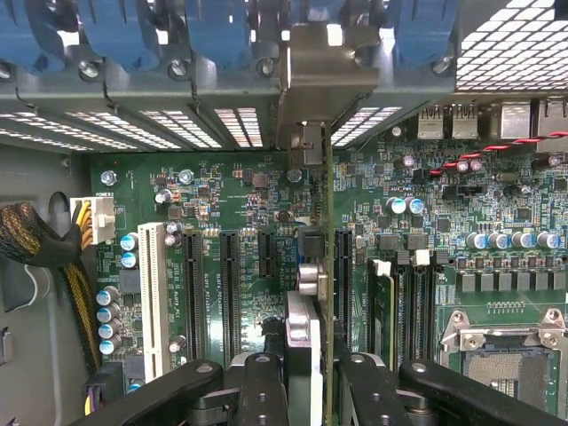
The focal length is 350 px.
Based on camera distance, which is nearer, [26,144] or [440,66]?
[440,66]

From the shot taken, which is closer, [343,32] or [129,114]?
[343,32]

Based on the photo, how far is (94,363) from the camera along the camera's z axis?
19.1cm

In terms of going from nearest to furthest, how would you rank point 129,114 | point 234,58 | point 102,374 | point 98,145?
point 234,58, point 129,114, point 98,145, point 102,374

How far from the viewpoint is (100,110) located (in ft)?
0.308

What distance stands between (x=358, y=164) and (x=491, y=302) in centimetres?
11.1

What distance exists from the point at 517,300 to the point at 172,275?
197mm

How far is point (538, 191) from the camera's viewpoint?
0.196m

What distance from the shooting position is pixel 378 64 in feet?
0.266

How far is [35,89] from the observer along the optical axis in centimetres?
8.0

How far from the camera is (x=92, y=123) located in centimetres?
11.2

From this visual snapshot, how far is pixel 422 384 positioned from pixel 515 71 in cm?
11.8

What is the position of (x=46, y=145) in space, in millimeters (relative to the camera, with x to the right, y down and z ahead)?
(-100, -31, 146)

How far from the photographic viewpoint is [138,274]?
18.8cm

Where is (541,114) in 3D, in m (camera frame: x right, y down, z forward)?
(0.123, -0.049, 0.164)

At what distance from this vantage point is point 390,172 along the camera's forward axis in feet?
0.634

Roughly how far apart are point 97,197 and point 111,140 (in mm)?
41
